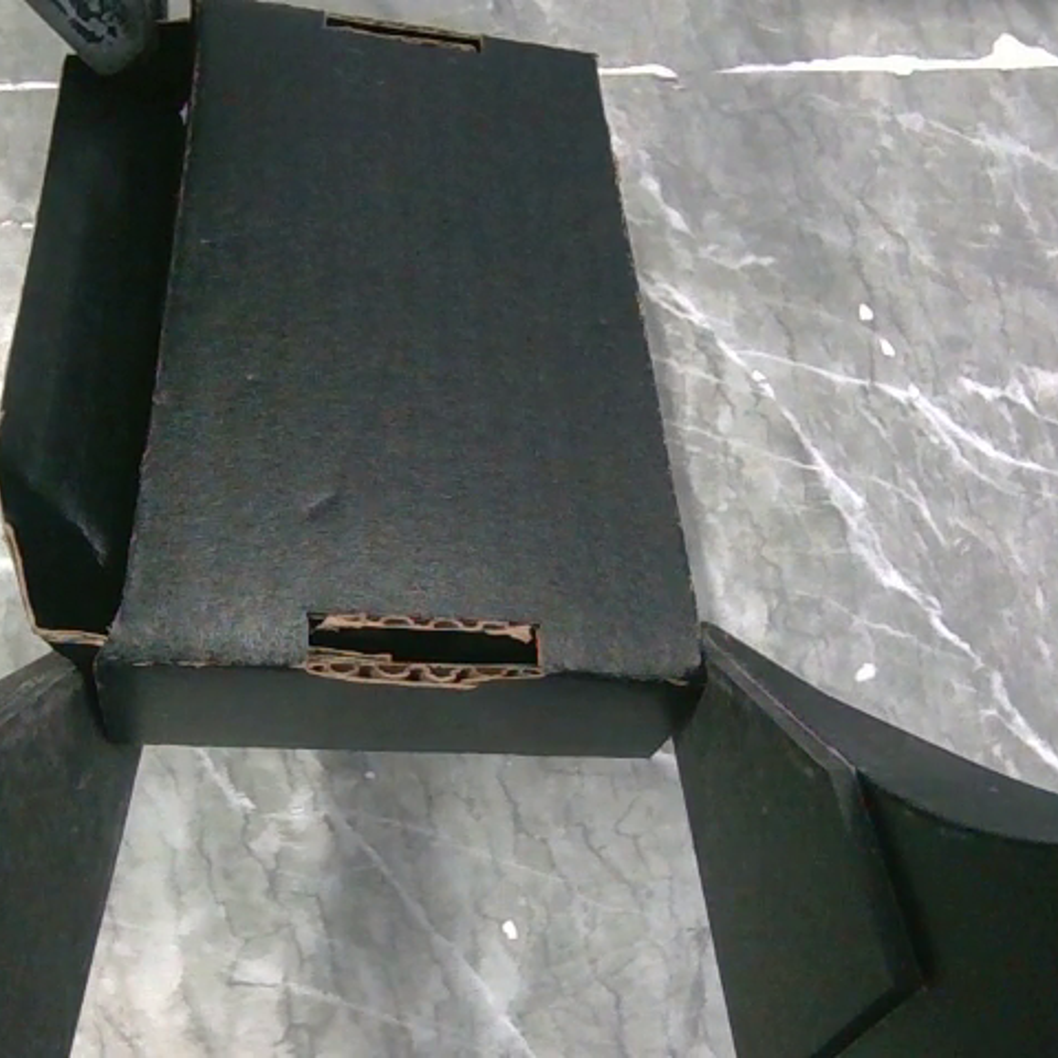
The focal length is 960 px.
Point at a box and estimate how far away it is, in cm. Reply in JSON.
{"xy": [404, 563], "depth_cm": 12.3}
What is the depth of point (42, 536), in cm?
12.1
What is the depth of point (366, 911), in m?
0.218
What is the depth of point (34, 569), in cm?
11.9
